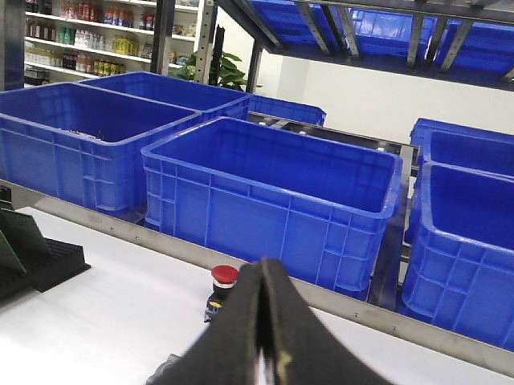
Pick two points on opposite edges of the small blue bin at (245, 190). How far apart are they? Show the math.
Physical span ≈ 40.3 cm
Edge pixels: (144, 167), (383, 227)
Span in the image = √((383 − 144)² + (227 − 167)²) = 246 px
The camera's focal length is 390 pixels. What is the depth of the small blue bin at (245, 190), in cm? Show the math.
Depth = focal length × physical span ÷ span in the image = 390 × 40.3 ÷ 246 = 63.9 cm
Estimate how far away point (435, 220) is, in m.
0.83
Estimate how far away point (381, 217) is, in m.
0.56
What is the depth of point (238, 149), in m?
0.95
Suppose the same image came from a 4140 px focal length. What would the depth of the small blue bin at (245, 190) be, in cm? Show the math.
Depth = focal length × physical span ÷ span in the image = 4140 × 40.3 ÷ 246 = 678.2 cm
